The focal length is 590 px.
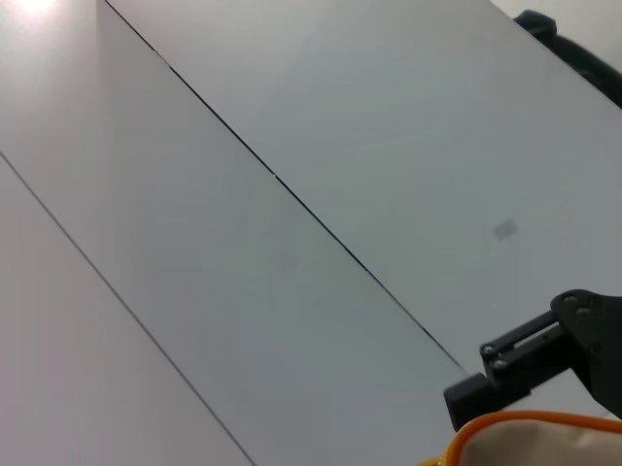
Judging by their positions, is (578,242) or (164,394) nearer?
(164,394)

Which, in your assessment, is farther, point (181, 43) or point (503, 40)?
point (181, 43)

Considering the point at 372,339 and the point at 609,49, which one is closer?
the point at 372,339

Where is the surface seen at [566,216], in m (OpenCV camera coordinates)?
(0.330, -0.025, 0.753)

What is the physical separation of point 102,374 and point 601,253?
23.46 inches

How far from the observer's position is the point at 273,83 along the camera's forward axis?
2.985ft

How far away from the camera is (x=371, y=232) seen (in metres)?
0.886

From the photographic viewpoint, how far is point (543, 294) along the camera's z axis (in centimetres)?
78.7

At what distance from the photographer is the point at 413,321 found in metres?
0.876

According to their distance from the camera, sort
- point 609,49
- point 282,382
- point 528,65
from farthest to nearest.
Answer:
point 609,49, point 528,65, point 282,382

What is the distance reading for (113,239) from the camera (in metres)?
0.675

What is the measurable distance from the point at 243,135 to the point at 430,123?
0.302m

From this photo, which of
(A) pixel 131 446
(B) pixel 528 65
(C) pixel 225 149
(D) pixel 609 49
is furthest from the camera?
(D) pixel 609 49

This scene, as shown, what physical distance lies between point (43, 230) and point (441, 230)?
1.678ft

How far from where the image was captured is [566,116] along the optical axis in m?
0.729

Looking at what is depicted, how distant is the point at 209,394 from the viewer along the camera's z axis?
23.33 inches

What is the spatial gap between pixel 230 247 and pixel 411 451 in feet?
1.090

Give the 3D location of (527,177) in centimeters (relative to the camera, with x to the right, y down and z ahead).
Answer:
(28.6, -7.5, 76.5)

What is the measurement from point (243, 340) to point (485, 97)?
0.436 metres

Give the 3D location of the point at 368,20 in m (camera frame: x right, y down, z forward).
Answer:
(0.089, -0.297, 0.822)

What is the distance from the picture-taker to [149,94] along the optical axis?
0.899 meters

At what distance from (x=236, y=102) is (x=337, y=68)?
18.2cm

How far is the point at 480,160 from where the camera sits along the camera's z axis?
31.07 inches
